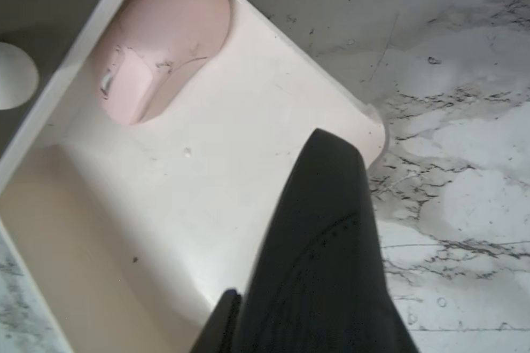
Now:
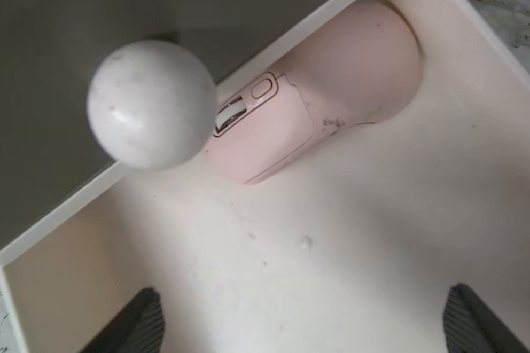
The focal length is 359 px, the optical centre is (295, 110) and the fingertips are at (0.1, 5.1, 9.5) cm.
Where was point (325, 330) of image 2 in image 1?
[210, 207]
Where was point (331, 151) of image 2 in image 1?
[190, 86]
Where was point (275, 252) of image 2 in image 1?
[170, 165]
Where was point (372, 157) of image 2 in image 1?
[215, 82]
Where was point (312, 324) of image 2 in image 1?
[202, 205]
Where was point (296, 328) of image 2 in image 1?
[193, 210]
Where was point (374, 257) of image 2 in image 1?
[230, 150]
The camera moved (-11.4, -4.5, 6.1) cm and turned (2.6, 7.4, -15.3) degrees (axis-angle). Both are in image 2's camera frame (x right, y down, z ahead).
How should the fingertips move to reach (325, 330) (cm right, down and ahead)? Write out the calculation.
Same point in image 1: (210, 207)
Lens distortion: small
Corrected for the turn = (210, 207) rotated by (-2.6, -7.4, 15.3) degrees = (132, 195)
Parallax in x = 132 - 325 = -193 px
Pixels from centre = 132 - 295 = -163 px
Depth = (focal length × move right - pixels from centre × move ahead) / parallax = (359 × (-11.4) - (-163) × 6.1) / (-193) = (-4092.6 - (-994.3)) / (-193) = -3098.3 / (-193) = 16.1 cm
Right of the camera ≈ 1.3 cm
Down from the camera ≈ 9.2 cm
Offset = (right, down, depth) - fingertips = (1.3, 9.2, 16.1) - (0.1, 5.1, 9.5) = (1.2, 4.1, 6.6) cm
Between the fingers? no
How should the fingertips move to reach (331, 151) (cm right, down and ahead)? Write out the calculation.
Same point in image 1: (190, 86)
Lens distortion: small
Corrected for the turn = (190, 86) rotated by (-2.6, -7.4, 15.3) degrees = (147, 67)
Parallax in x = 147 - 331 = -184 px
Pixels from centre = 147 - 295 = -148 px
Depth = (focal length × move right - pixels from centre × move ahead) / parallax = (359 × (-11.4) - (-148) × 6.1) / (-184) = (-4092.6 - (-902.8)) / (-184) = -3189.8 / (-184) = 17.3 cm
Right of the camera ≈ 1.7 cm
Down from the camera ≈ 1.8 cm
Offset = (right, down, depth) - fingertips = (1.7, 1.8, 17.3) - (0.1, 5.1, 9.5) = (1.6, -3.3, 7.8) cm
Between the fingers? no
